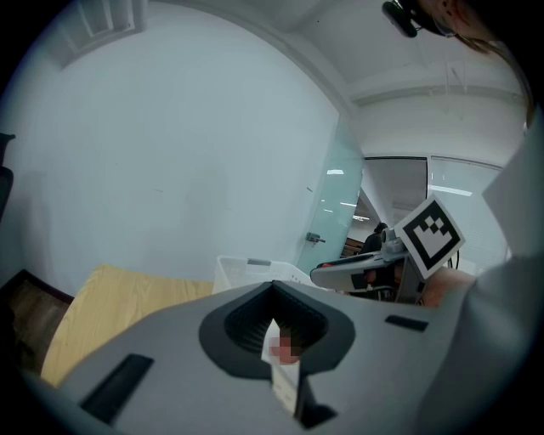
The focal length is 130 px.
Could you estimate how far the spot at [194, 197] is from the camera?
65.1 centimetres
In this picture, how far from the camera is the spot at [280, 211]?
100.9 centimetres
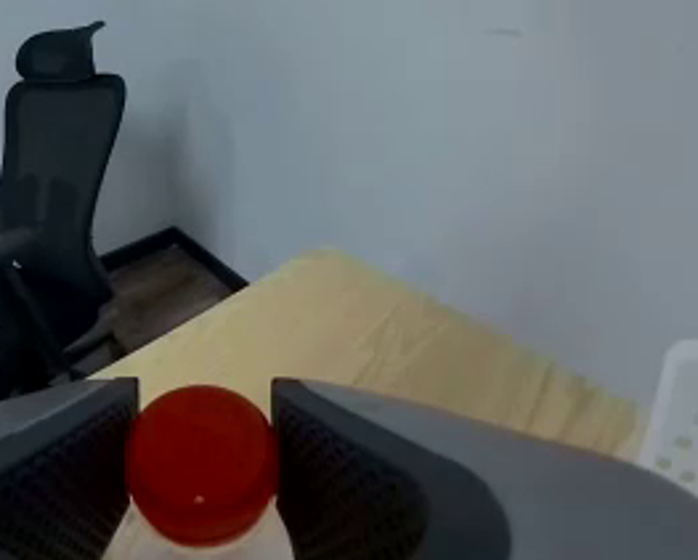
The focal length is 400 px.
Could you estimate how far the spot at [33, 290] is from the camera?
86.1 centimetres
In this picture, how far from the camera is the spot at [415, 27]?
64.4 centimetres
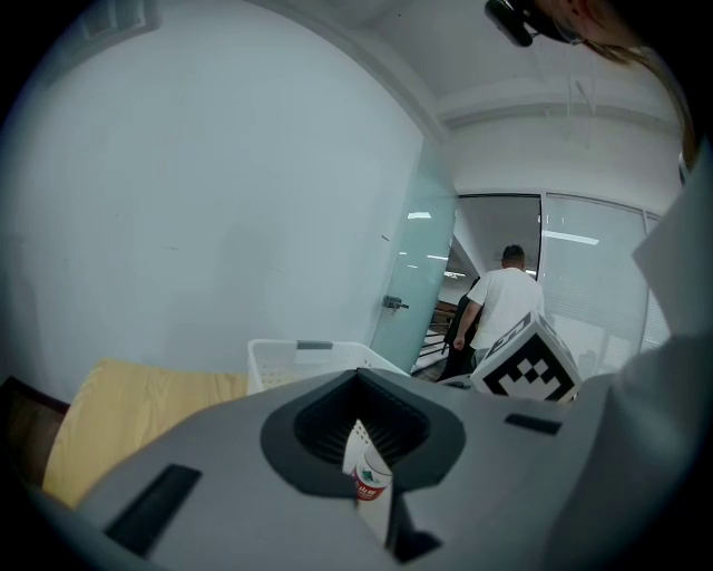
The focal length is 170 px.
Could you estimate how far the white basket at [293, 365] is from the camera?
29.5 centimetres
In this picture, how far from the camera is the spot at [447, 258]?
162.1 centimetres
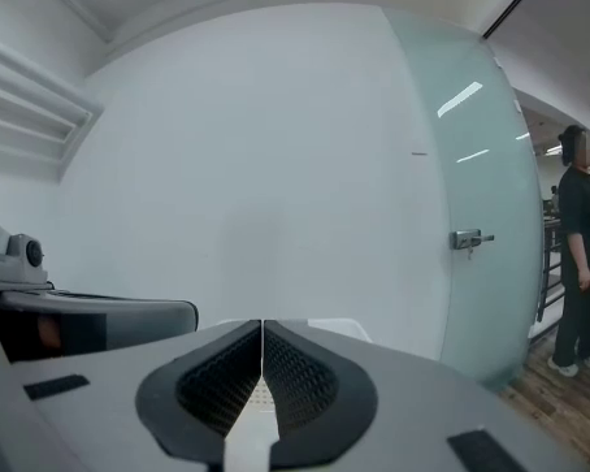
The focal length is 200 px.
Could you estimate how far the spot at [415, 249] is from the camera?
86.3 centimetres
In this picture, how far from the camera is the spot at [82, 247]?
82.6 centimetres
